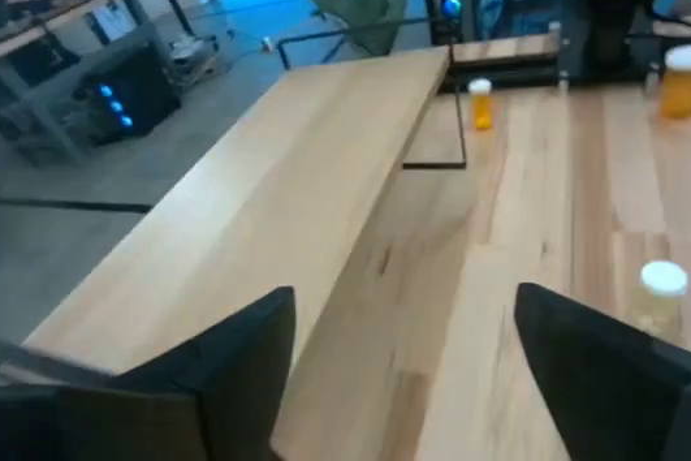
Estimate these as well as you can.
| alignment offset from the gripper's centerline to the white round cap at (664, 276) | 0.191 metres to the right / 0.070 metres down |
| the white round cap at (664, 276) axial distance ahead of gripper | 0.159 metres |
